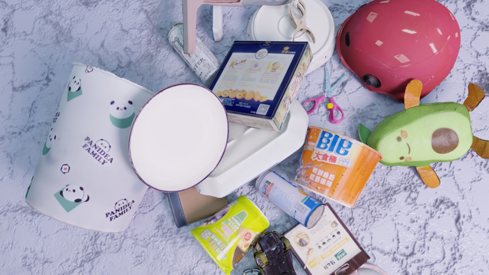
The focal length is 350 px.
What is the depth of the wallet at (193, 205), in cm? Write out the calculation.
Edge pixels: (172, 213), (226, 196)
True span ≈ 11.6 cm
Apparent span = √((226 - 172)² + (213 - 196)²) = 57 px
Distance = focal length × true span / apparent span = 350 × 11.6 / 57 = 71.2 cm
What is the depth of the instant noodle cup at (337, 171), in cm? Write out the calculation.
Edge pixels: (301, 150), (368, 179)
True span ≈ 13.7 cm
Apparent span = √((368 - 301)² + (179 - 150)²) = 73 px
Distance = focal length × true span / apparent span = 350 × 13.7 / 73 = 65.7 cm
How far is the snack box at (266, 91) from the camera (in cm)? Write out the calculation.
Edge pixels: (208, 86), (299, 85)
True span ≈ 18.0 cm
Apparent span = √((299 - 208)² + (86 - 85)²) = 91 px
Distance = focal length × true span / apparent span = 350 × 18.0 / 91 = 69.2 cm
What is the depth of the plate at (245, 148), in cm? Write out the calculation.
Edge pixels: (195, 186), (307, 115)
True span ≈ 26.0 cm
Apparent span = √((307 - 195)² + (186 - 115)²) = 133 px
Distance = focal length × true span / apparent span = 350 × 26.0 / 133 = 68.4 cm
